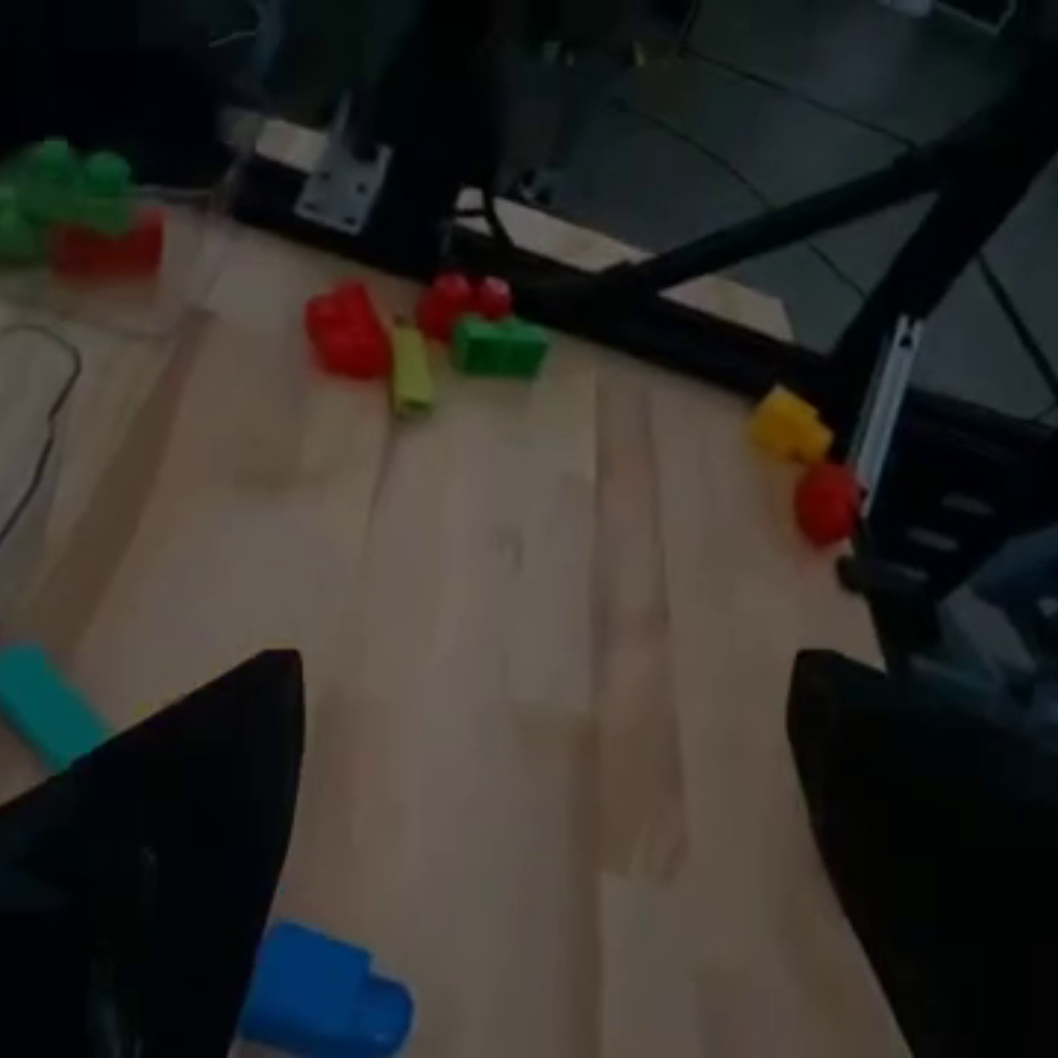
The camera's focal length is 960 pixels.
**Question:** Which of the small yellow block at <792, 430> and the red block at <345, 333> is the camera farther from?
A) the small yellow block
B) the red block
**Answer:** A) the small yellow block

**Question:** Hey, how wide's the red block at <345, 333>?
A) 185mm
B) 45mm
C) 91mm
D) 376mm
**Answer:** B) 45mm

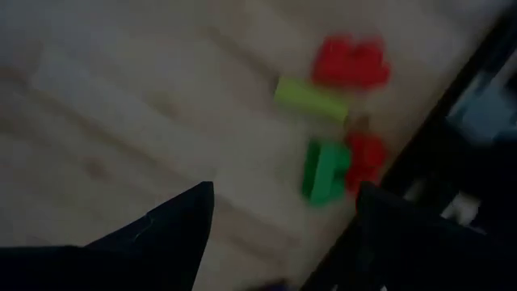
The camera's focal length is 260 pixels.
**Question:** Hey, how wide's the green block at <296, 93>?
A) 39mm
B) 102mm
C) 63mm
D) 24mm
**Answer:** D) 24mm

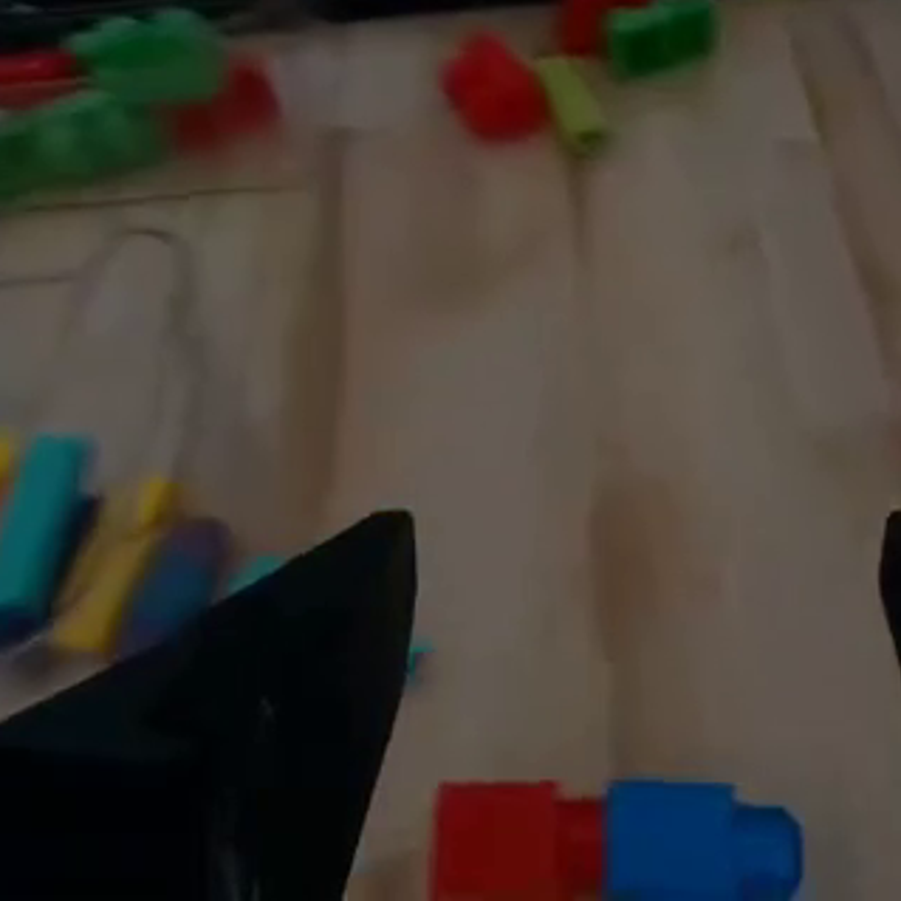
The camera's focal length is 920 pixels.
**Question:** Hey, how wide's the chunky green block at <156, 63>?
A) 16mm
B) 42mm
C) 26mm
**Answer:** B) 42mm

